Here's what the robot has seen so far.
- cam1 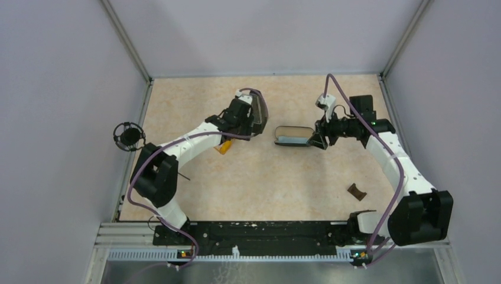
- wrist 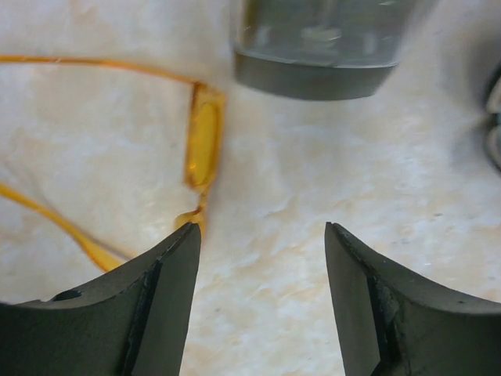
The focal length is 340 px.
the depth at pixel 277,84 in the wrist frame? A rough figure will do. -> 8 in.
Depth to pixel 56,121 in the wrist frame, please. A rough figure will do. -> Close to 9 in.
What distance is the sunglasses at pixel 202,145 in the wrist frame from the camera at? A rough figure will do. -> Close to 8 in.
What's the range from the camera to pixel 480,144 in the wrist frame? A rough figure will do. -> 8 in.
